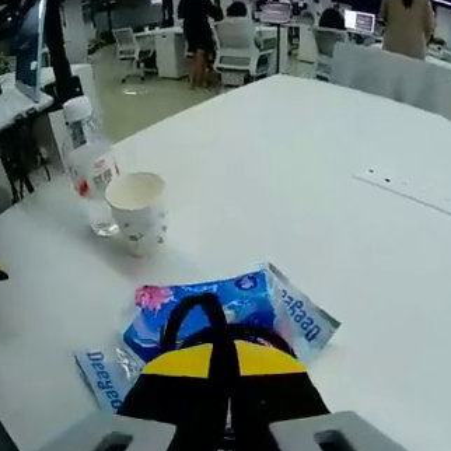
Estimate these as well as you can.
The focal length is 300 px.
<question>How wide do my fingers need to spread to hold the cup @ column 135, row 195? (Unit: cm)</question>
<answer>5.4 cm.</answer>
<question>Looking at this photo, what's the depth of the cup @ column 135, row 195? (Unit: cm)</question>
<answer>33.4 cm.</answer>
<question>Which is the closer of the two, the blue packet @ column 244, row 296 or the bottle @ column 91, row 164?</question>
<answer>The blue packet.</answer>
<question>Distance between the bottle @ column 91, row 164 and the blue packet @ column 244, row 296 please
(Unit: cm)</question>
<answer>21.2 cm.</answer>
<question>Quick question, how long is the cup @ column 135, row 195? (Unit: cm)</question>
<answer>9.5 cm.</answer>
